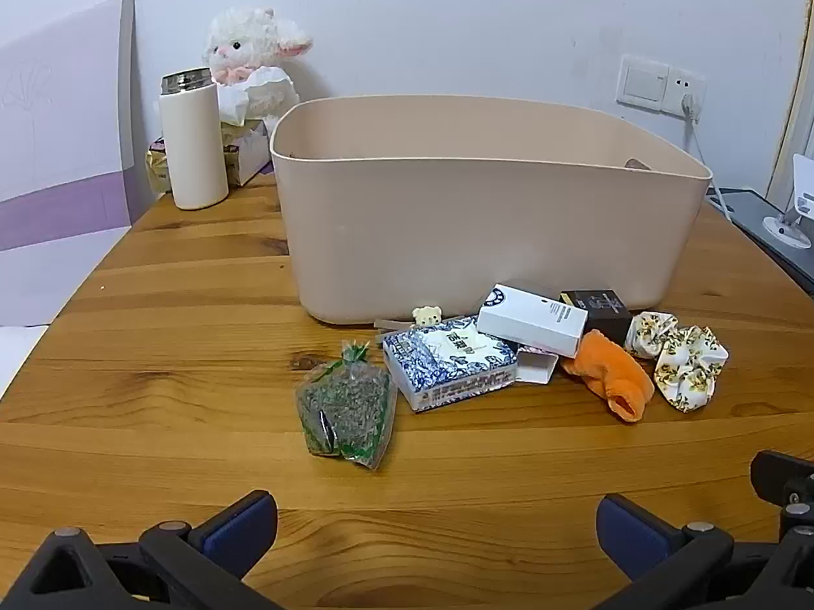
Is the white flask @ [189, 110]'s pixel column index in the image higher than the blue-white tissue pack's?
No

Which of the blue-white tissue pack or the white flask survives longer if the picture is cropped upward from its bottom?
The white flask

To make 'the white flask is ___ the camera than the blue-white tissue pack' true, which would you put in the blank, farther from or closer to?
Farther from

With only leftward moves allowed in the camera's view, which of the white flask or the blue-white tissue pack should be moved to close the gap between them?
The blue-white tissue pack

